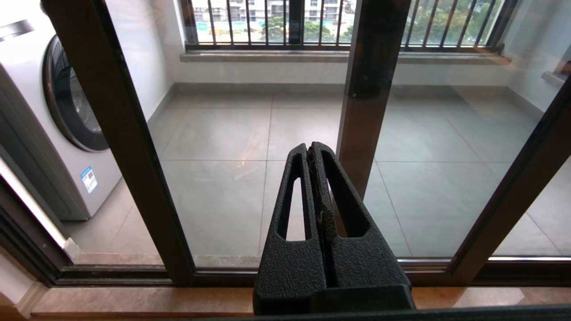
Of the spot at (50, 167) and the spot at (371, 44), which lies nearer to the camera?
The spot at (371, 44).
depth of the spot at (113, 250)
1.138 meters.
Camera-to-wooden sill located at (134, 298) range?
0.988 meters.
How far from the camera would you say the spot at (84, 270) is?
1.044 meters.
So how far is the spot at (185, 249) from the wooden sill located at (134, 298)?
0.304 meters.
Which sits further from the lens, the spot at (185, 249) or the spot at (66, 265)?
The spot at (66, 265).
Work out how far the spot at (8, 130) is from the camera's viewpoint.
0.933 meters.
